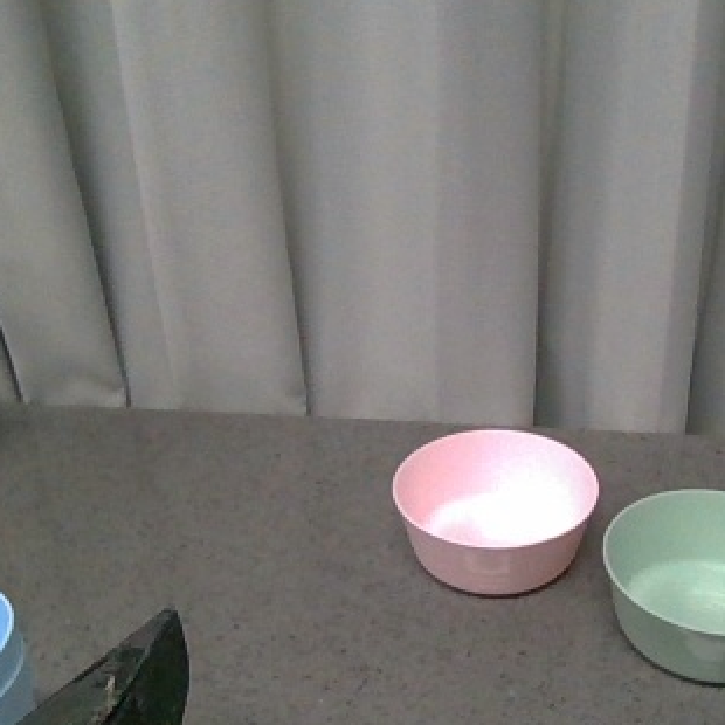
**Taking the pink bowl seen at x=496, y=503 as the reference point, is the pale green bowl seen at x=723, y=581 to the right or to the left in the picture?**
Right

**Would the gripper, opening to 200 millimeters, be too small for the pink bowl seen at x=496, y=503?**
No

